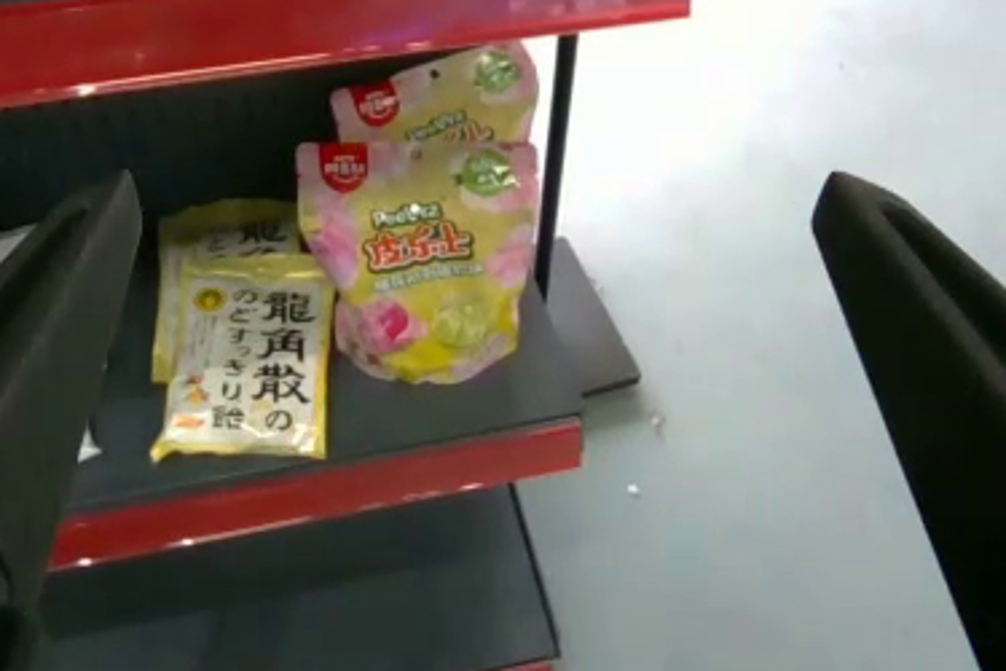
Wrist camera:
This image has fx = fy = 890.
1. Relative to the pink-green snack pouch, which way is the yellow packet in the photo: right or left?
Left
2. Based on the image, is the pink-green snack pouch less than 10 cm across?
No
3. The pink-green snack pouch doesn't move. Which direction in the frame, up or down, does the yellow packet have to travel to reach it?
Up
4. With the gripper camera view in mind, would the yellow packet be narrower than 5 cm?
No
